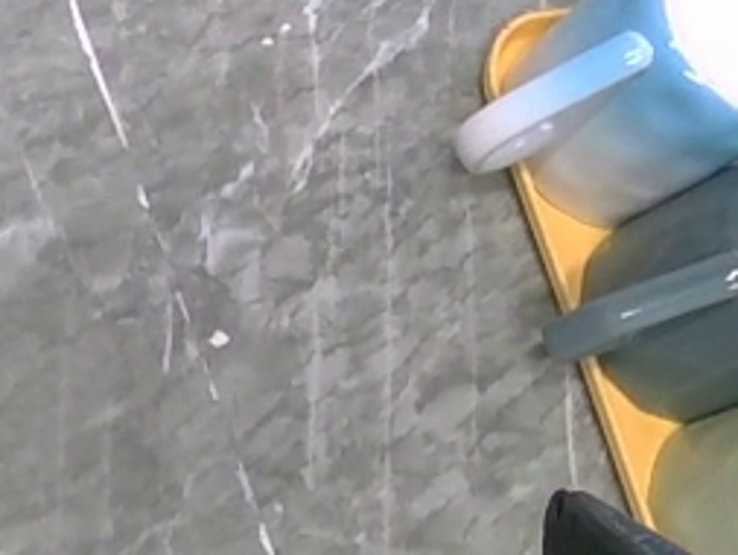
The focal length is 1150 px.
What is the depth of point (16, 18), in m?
0.40
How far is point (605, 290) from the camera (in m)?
0.43
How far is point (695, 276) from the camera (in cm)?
37.5
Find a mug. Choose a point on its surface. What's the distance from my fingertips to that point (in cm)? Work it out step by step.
Where the fingertips would meet: pixel (216, 511), depth ≈ 14.9 cm
Mug: pixel (689, 62), depth ≈ 37.6 cm
Ahead = object depth − fingertip depth = 37.6 − 14.9 = 22.7 cm
Right of the fingertips ≈ 14.8 cm
Down from the fingertips ≈ -12.1 cm
Distance = √(ahead² + right² + down²) = √(22.7² + 14.8² + (-12.1)²) = 29.7 cm
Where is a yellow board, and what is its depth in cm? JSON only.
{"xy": [567, 238], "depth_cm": 45.2}
